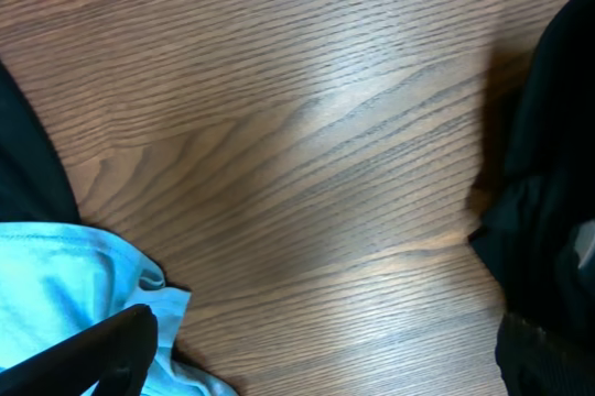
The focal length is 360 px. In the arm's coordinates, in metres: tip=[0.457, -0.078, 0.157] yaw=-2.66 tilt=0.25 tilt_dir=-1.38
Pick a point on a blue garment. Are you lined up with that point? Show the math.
Blue garment: pixel (62, 274)
Going straight down, the gripper lands at: (311, 197)
Error right in the image ≈ -0.162 m
Error up in the image ≈ -0.045 m
Image right, in the arm's axes = (cos(yaw), sin(yaw)) = (cos(-2.66), sin(-2.66)) = (-0.886, -0.463)
Image up, in the arm's axes = (-sin(yaw), cos(yaw)) = (0.463, -0.886)
Move = error right · image right + error up · image up = -0.162 · (-0.886, -0.463) + (-0.045) · (0.463, -0.886) = (0.123, 0.115) m
Goal = tip + move = (0.457, -0.078) + (0.123, 0.115) = (0.580, 0.037) m
Length of the move = √(0.123² + 0.115²) = 0.168 m
Lined up (within 0.02 m)? 0.168 ≥ 0.02, so no
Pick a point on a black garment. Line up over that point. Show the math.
Black garment: pixel (21, 169)
Going straight down, the gripper lands at: (311, 197)
Error right in the image ≈ -0.184 m
Error up in the image ≈ 0.022 m
Image right, in the arm's axes = (cos(yaw), sin(yaw)) = (cos(-2.66), sin(-2.66)) = (-0.886, -0.463)
Image up, in the arm's axes = (-sin(yaw), cos(yaw)) = (0.463, -0.886)
Move = error right · image right + error up · image up = -0.184 · (-0.886, -0.463) + 0.022 · (0.463, -0.886) = (0.173, 0.066) m
Goal = tip + move = (0.457, -0.078) + (0.173, 0.066) = (0.630, -0.012) m
Length of the move = √(0.173² + 0.066²) = 0.185 m
Lined up to begin with (within 0.02 m)? 0.185 ≥ 0.02, so no
